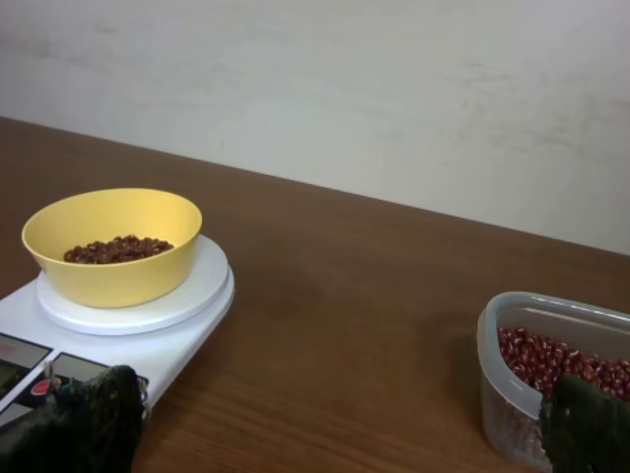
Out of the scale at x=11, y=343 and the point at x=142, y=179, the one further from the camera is the point at x=142, y=179.
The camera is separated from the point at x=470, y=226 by 0.58 metres.
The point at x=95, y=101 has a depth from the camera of 0.71 metres.
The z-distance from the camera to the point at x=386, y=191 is 0.62 metres.
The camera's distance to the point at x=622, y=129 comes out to 0.49 metres.
